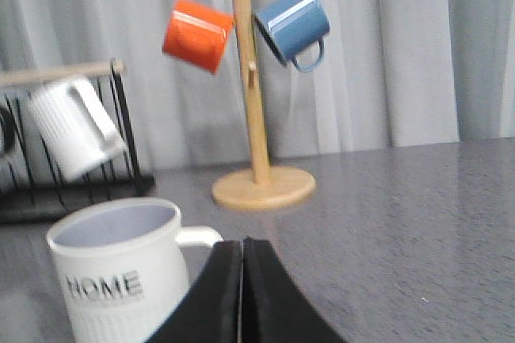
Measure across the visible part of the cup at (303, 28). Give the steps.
True size ~ 7.2 cm
Edges: (271, 48), (325, 15)
Size in pixels = sqrt((325 - 271)**2 + (48 - 15)**2) = 63 px
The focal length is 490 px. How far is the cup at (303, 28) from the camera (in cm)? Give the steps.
Distance = focal length * true size / size in pixels = 490 * 7.2 / 63 = 56.0 cm
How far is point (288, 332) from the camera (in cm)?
7.5
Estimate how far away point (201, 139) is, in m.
0.803
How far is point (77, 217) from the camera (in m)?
0.340
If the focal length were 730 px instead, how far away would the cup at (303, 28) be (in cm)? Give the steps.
Distance = focal length * true size / size in pixels = 730 * 7.2 / 63 = 83.4 cm
